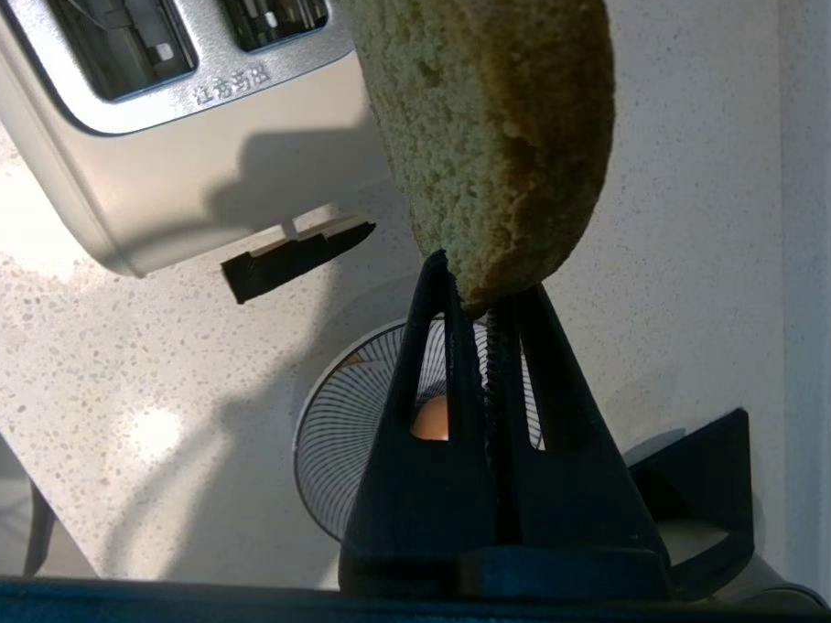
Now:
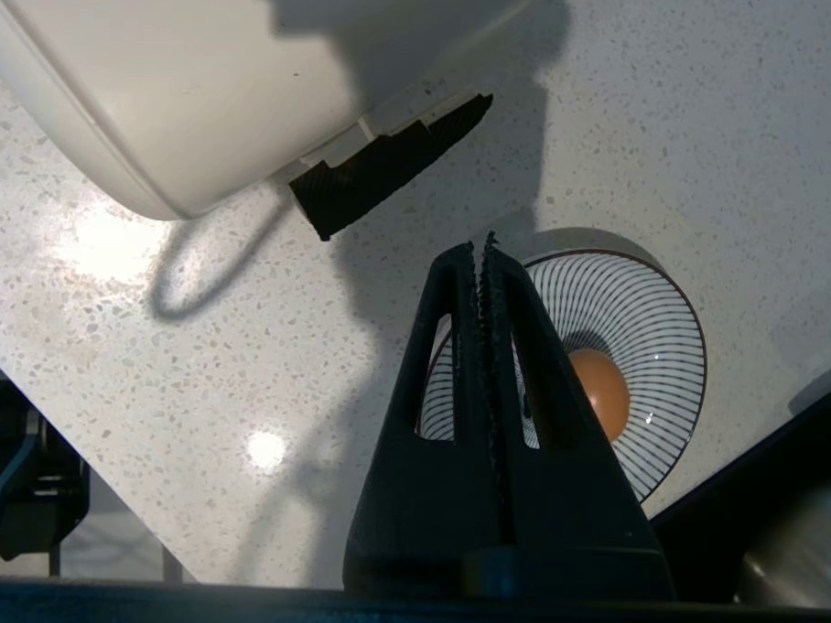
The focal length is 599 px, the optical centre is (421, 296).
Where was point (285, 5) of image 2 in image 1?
[238, 159]
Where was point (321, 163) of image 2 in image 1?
[246, 253]
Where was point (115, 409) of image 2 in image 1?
[34, 388]
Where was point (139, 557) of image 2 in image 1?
[5, 525]
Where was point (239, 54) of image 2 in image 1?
[200, 185]
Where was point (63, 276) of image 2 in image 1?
[10, 270]
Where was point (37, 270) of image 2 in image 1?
out of view
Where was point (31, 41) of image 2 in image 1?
[60, 159]
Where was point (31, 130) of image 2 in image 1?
[7, 145]
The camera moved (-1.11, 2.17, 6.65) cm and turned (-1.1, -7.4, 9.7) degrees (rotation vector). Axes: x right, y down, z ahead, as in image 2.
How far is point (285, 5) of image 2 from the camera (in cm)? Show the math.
Same point in image 1: (238, 159)
Lens distortion: small
Corrected for the turn = (238, 159) rotated by (1.1, 7.4, -9.7) degrees = (298, 177)
Parallax in y = 177 − 5 = 172 px
Pixels from centre = 177 − 296 = -119 px
Depth = (focal length × move down − pixels from centre × move ahead) / parallax = (599 × 2.17 − (-119) × 6.65) / 172 = (1299.83 − (-791.35)) / 172 = 2091.18 / 172 = 12.2 cm
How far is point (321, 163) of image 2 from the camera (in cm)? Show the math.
Same point in image 1: (246, 253)
Lens distortion: small
Corrected for the turn = (246, 253) rotated by (1.1, 7.4, -9.7) degrees = (321, 266)
Parallax in y = 266 − 163 = 103 px
Pixels from centre = 266 − 296 = -30 px
Depth = (focal length × move down − pixels from centre × move ahead) / parallax = (599 × 2.17 − (-30) × 6.65) / 103 = (1299.83 − (-199.5)) / 103 = 1499.33 / 103 = 14.6 cm
